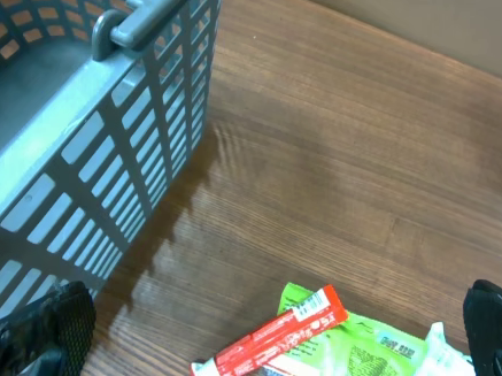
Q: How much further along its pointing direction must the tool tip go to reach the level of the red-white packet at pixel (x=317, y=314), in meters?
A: Something like 0.175 m.
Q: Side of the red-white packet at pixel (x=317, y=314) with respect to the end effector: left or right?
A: Right, as far as I can tell.
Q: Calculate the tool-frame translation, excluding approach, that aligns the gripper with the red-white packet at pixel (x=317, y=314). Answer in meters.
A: It's 0.033 m right and 0.194 m down.
